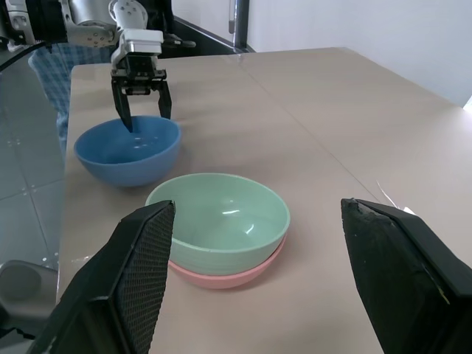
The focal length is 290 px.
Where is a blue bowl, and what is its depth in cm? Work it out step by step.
Location: (140, 161)
Opposite edges: (74, 151), (178, 151)
Apparent size = 178 - 74 = 104 px
Physical size ≈ 11.8 cm
Depth = focal length * physical size / apparent size = 290 * 11.8 / 104 = 32.9 cm
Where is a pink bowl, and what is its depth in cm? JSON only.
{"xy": [210, 282], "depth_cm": 24.5}
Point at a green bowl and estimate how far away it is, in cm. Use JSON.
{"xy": [231, 221], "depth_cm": 33.7}
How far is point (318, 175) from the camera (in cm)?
42.0
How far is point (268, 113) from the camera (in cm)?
55.5
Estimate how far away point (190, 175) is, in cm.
31.2
